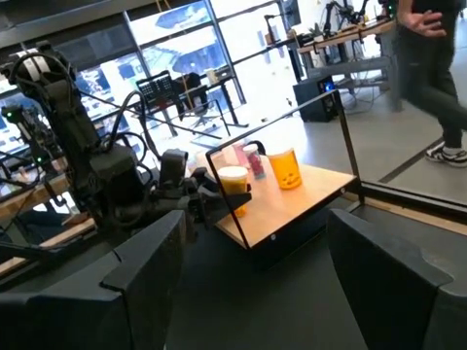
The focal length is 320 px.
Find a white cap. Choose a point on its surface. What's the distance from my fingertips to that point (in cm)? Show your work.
Where the fingertips would meet: pixel (264, 225), depth: about 10.9 cm
White cap: pixel (230, 173), depth: about 45.9 cm
Ahead = object depth - fingertip depth = 45.9 - 10.9 = 35.0 cm
Right of the fingertips: about -1.6 cm
Down from the fingertips: about -1.6 cm
Total distance = sqrt(ahead^2 + right^2 + down^2) = sqrt(35.0^2 + (-1.6)^2 + (-1.6)^2) = 35.1 cm
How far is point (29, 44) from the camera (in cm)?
348.4
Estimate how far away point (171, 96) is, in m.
3.564
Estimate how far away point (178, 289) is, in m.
0.444
